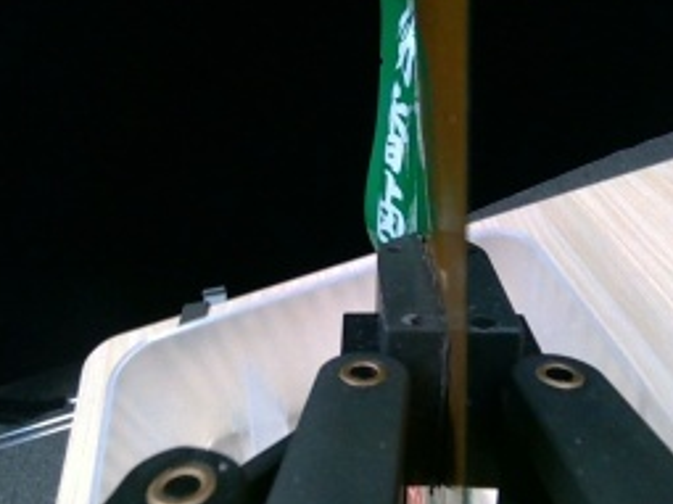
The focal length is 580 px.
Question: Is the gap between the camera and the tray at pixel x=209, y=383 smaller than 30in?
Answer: Yes.

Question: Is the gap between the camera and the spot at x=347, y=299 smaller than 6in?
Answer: No.

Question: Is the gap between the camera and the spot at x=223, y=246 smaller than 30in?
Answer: No.

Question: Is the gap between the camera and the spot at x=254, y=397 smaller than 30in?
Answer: Yes.

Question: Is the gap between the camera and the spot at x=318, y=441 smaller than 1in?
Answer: No.

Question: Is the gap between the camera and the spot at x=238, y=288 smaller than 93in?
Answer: Yes.

